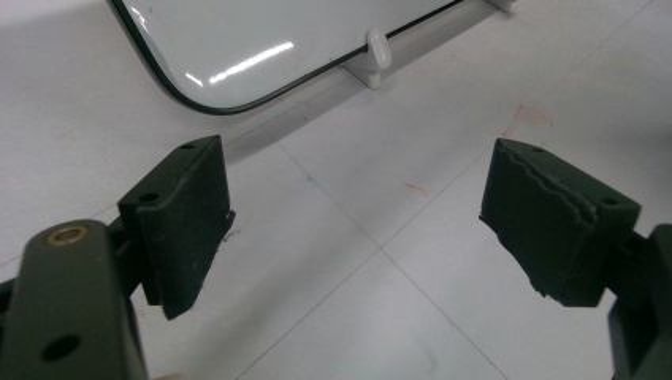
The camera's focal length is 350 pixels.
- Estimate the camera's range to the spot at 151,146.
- 17.3 centimetres
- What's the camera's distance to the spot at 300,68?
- 17.4 centimetres
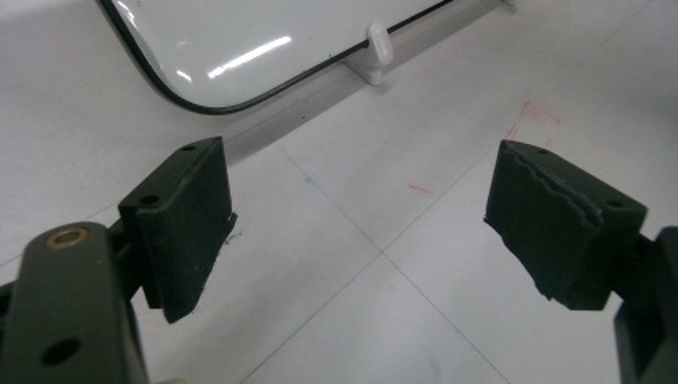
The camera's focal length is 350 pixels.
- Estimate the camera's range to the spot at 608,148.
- 22.1 centimetres
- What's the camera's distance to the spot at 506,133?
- 21.2 centimetres
